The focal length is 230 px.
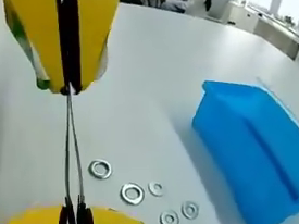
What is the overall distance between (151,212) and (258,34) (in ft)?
10.87

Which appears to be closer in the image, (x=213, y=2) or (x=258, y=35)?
(x=213, y=2)

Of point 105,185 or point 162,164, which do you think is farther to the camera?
point 162,164

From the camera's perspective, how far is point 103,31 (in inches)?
3.23

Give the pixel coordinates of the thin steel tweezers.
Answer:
(72, 143)

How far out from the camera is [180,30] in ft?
2.02

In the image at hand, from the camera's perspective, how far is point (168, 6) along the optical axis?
210.8 centimetres

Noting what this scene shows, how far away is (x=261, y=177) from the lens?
0.574 ft

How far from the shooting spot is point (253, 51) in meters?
0.71

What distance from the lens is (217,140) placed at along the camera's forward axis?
232 mm

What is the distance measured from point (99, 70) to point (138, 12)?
0.64 metres

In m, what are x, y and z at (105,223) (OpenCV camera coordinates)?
(-0.016, 0.049, 0.091)

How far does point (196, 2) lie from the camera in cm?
207.8

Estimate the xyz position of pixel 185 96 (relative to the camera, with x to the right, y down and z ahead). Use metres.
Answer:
(0.051, -0.021, 0.320)

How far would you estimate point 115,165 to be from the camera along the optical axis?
0.19 meters

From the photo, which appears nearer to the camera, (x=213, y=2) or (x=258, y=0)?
(x=213, y=2)

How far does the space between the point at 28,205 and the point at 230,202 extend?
0.17 meters

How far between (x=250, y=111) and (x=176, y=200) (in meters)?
0.19
